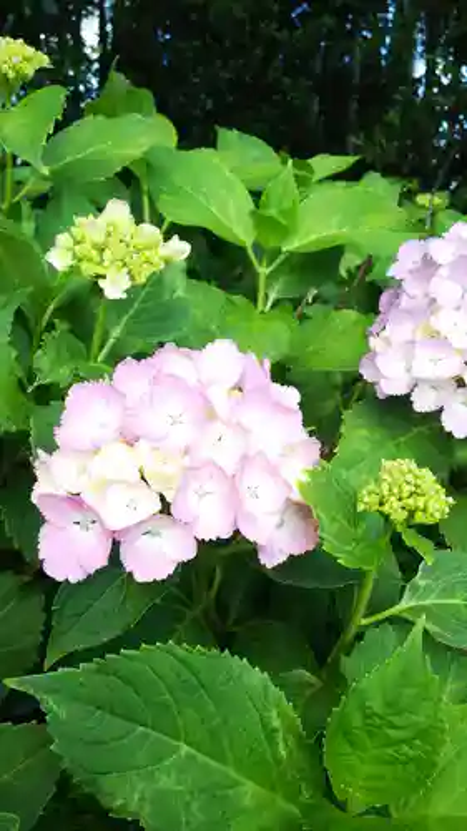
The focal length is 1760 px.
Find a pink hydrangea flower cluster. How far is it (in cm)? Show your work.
Position in the image: (175, 464)
Endpoints: (35, 504), (301, 427)
Apparent size = √((301 − 35)² + (504 − 427)²) = 277 px
True size ≈ 14.1 cm
Distance from the camera = focal length × true size ÷ apparent size = 1760 × 14.1 ÷ 277 = 89.6 cm
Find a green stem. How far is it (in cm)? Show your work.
Position in the image: (354, 617)
Endpoints: (328, 665), (374, 569)
Apparent size = √((374 − 328)² + (665 − 569)²) = 106 px
True size ≈ 5.6 cm
Distance from the camera = focal length × true size ÷ apparent size = 1760 × 5.6 ÷ 106 = 93.0 cm
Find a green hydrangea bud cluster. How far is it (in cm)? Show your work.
Position in the image: (115, 250)
Endpoints: (52, 248), (188, 251)
Apparent size = √((188 − 52)² + (251 − 248)²) = 136 px
True size ≈ 7.9 cm
Distance from the camera = focal length × true size ÷ apparent size = 1760 × 7.9 ÷ 136 = 102.2 cm
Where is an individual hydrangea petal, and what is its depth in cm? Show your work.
Position in the image: (260, 497)
Endpoints: (256, 540), (261, 454)
Apparent size = √((261 − 256)² + (540 − 454)²) = 86 px
True size ≈ 4.4 cm
Distance from the camera = focal length × true size ÷ apparent size = 1760 × 4.4 ÷ 86 = 90.0 cm
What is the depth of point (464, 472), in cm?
109.1
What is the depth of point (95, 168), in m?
1.19
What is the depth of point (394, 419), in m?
1.06
